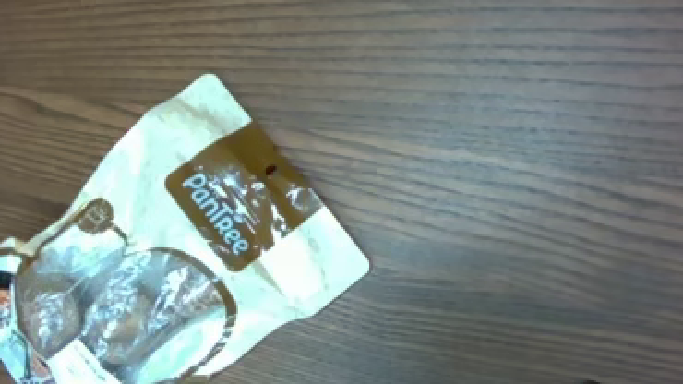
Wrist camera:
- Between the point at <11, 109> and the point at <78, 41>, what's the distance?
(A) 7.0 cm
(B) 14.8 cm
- (A)
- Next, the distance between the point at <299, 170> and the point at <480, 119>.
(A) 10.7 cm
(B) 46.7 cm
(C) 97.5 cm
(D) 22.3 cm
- (A)
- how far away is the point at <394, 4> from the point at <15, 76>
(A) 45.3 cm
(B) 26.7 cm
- (B)
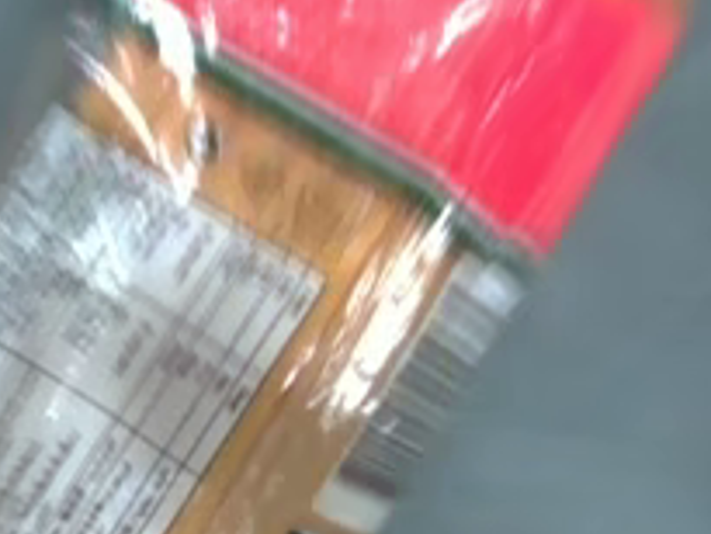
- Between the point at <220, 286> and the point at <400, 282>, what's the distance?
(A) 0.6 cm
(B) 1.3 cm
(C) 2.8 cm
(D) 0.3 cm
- (C)
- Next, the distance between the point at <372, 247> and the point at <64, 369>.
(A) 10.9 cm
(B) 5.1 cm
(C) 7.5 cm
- (B)
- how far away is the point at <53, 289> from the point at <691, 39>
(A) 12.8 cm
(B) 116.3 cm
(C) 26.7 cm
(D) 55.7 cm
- (A)
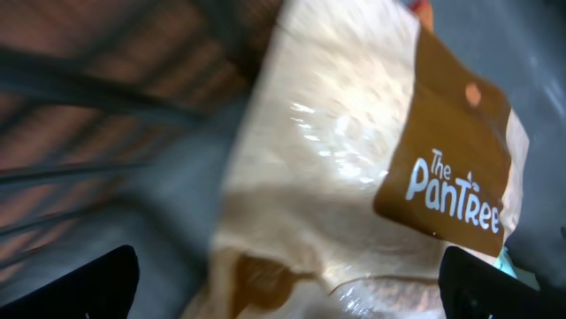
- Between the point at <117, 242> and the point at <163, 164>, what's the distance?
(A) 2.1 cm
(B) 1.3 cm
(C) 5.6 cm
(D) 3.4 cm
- (C)
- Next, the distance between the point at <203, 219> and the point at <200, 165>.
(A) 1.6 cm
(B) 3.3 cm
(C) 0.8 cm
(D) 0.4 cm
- (B)
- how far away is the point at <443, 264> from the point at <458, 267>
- 0.6 cm.
